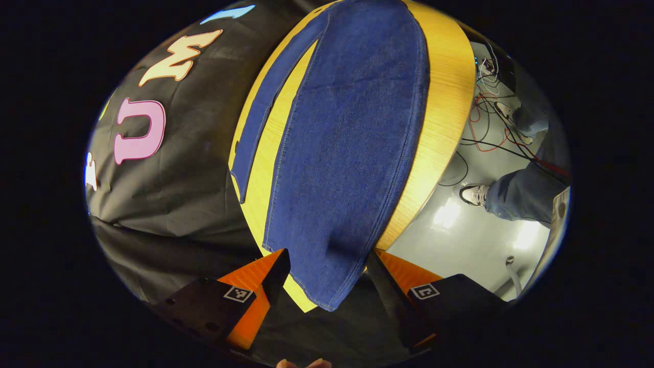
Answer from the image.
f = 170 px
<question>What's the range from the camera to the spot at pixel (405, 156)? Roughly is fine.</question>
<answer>0.11 m</answer>
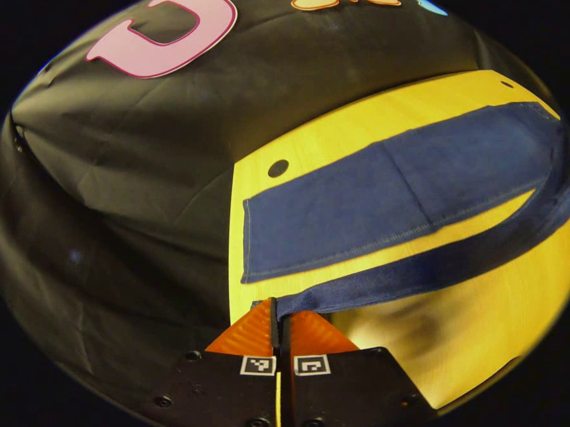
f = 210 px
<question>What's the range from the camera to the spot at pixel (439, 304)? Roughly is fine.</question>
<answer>0.21 m</answer>
